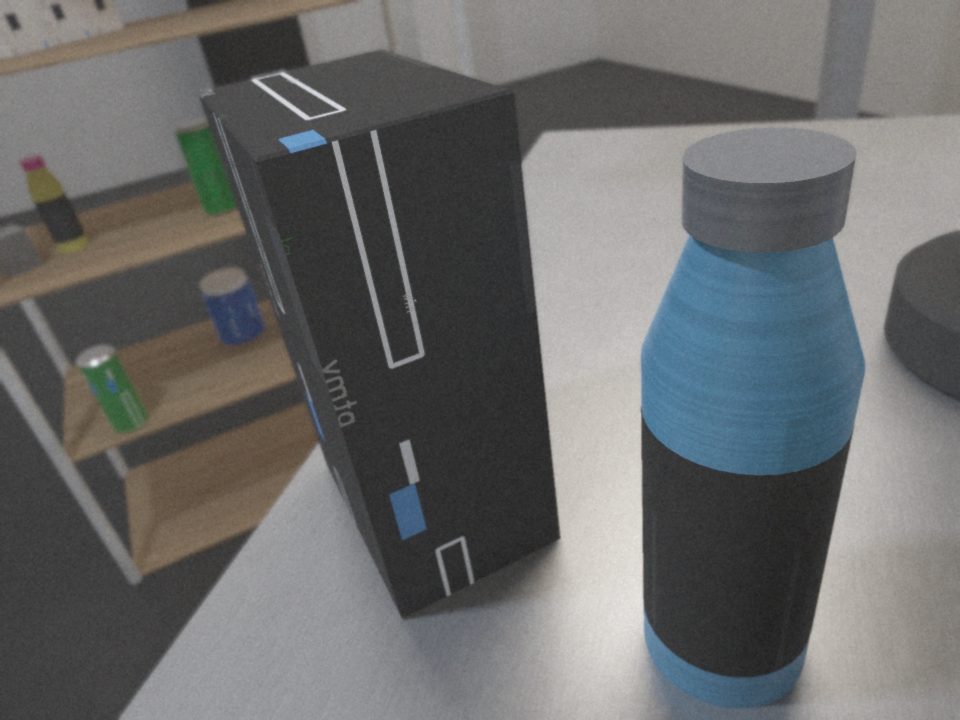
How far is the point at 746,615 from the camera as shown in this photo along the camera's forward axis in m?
0.17

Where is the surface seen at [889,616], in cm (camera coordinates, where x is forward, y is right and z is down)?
(21.1, 12.2, 7.7)

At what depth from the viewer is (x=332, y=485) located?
292 millimetres

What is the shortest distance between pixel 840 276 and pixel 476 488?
0.12 metres

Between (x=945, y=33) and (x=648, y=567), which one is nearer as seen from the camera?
(x=648, y=567)

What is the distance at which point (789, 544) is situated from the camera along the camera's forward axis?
6.20 inches

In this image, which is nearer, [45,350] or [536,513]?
[536,513]

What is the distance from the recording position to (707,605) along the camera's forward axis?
6.83 inches

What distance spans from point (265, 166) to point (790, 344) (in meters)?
0.11

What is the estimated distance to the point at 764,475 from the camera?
5.72 inches

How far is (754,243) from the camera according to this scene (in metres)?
0.13

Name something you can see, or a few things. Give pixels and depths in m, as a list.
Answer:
- bottle (747, 413): 0.138 m

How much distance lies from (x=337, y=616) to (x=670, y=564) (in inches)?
4.70

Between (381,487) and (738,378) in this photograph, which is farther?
(381,487)

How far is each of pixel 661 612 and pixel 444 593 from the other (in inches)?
3.03

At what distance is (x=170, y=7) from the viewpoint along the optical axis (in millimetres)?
2935

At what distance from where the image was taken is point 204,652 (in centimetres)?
23.3

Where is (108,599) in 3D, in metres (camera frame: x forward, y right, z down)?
(1.164, -0.614, 0.396)
